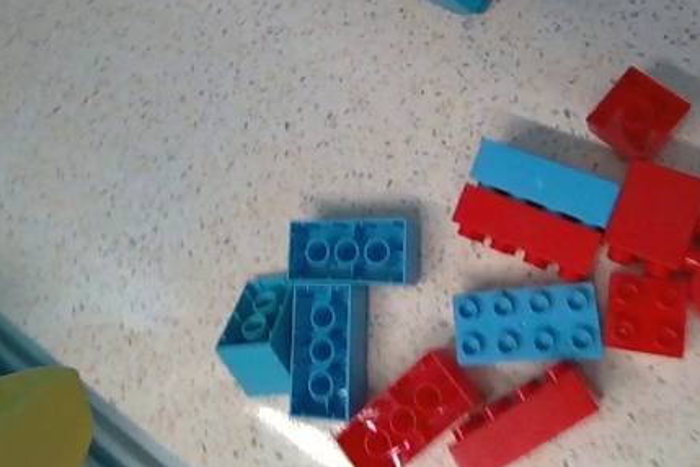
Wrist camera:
In the camera image, does the light blue lego at pixel 570,191 fail to be on the gripper's left? -> Yes.
Where should a robot be, right or left of the light blue lego at pixel 570,191, to push it away from the side edge of the picture it's nearest? -> Right.
